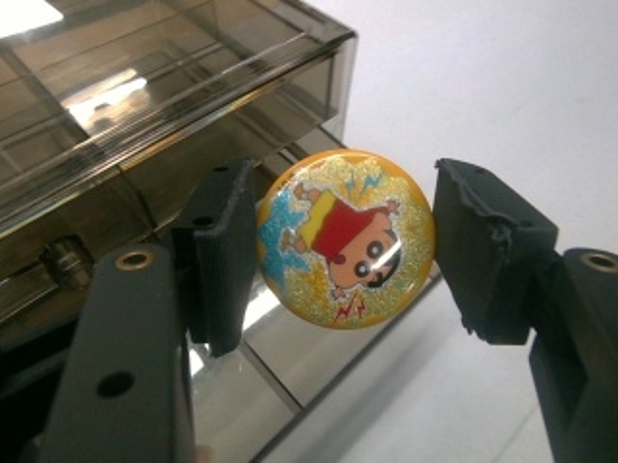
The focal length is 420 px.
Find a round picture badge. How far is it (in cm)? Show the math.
Pixel: (346, 236)
Edges: (345, 151), (345, 328)
Size in pixels = 328 - 151 = 177 px
True size ≈ 4.1 cm
Depth = focal length × true size / size in pixels = 420 × 4.1 / 177 = 9.7 cm
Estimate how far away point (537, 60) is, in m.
0.310
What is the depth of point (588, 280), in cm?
7.0
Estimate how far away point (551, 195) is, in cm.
23.7
